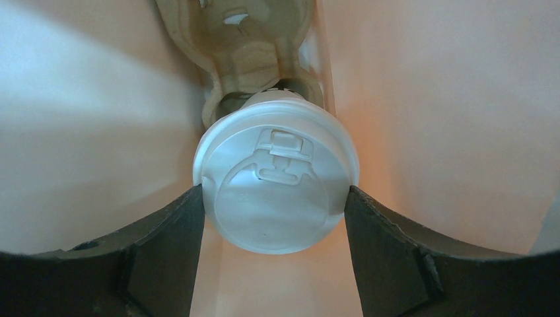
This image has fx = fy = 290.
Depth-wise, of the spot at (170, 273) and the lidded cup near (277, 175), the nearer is the spot at (170, 273).
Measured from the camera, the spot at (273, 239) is 6.0 inches away.
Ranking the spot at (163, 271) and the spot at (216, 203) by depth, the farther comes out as the spot at (216, 203).
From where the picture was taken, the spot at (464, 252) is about 2.6 inches away.
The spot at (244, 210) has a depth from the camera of 5.6 inches.
